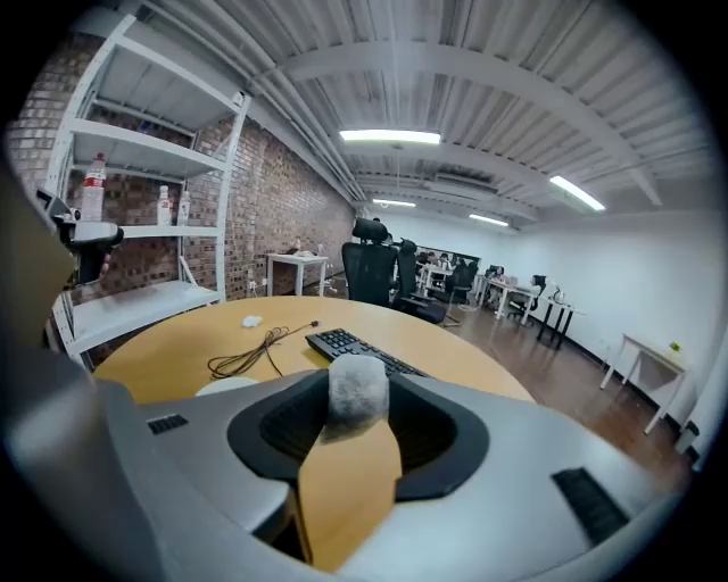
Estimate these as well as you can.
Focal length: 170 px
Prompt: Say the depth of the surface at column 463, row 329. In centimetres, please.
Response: 243.4

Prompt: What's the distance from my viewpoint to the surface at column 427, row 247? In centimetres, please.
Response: 451.8

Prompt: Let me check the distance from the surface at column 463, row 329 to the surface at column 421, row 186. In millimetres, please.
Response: 3270

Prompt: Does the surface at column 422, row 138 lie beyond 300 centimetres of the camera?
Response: no

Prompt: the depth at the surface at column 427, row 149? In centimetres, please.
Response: 215.4

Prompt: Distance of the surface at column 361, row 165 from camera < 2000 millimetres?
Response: no

